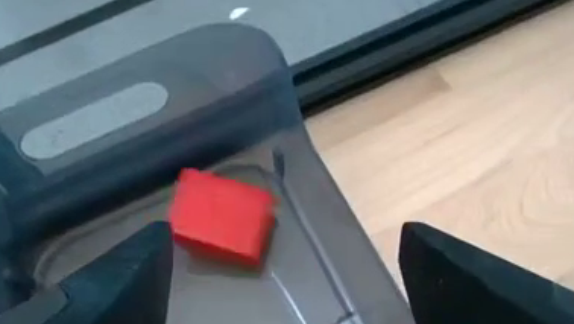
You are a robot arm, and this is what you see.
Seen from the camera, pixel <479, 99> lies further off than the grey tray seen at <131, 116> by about 6 centimetres.
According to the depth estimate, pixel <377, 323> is 19 centimetres from the camera.
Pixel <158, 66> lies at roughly 17 centimetres from the camera.
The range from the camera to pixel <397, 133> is 24 centimetres.
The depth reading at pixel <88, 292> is 7 centimetres.
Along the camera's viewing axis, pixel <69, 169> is 20 centimetres out.
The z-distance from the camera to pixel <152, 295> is 9 centimetres.
